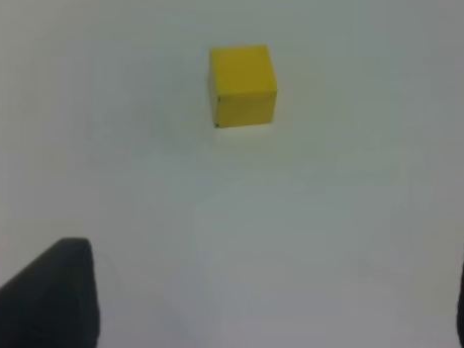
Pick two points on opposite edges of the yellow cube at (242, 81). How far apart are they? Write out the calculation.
True size ≈ 5.5 cm
Edges: (239, 46), (246, 126)
Apparent size = √((246 − 239)² + (126 − 46)²) = 80 px
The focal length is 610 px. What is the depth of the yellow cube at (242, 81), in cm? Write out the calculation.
Distance = focal length × true size / apparent size = 610 × 5.5 / 80 = 41.9 cm
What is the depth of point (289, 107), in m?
0.44
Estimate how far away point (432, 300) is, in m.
0.36
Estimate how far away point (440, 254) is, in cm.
38.1
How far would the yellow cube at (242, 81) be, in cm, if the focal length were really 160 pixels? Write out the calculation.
Distance = focal length × true size / apparent size = 160 × 5.5 / 80 = 11.0 cm
